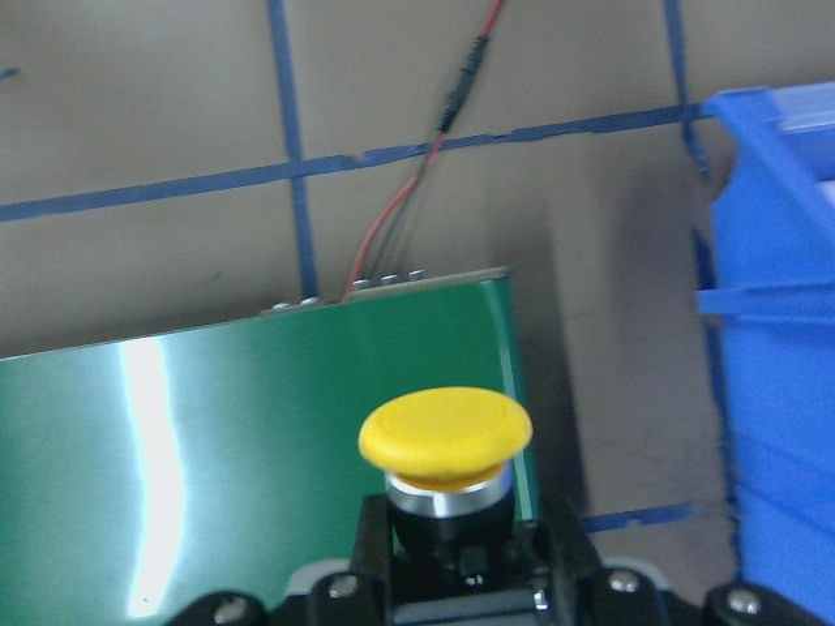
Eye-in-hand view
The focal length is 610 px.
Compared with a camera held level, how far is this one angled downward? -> about 88°
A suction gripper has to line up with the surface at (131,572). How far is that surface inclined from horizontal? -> about 1°
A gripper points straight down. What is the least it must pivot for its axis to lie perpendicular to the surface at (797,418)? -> about 88°
